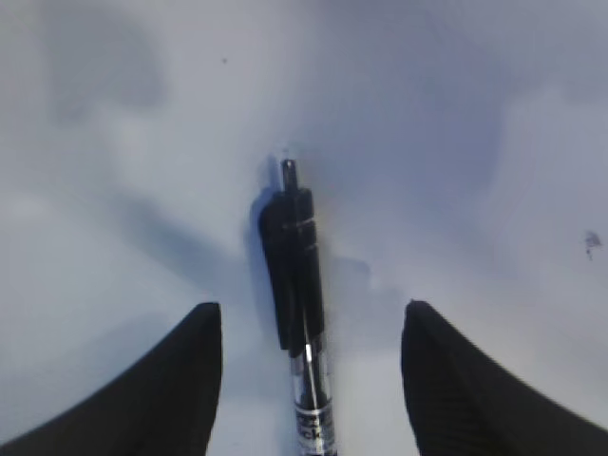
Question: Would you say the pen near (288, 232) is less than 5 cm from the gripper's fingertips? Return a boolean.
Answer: true

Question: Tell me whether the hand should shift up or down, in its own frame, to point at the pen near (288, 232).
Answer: up

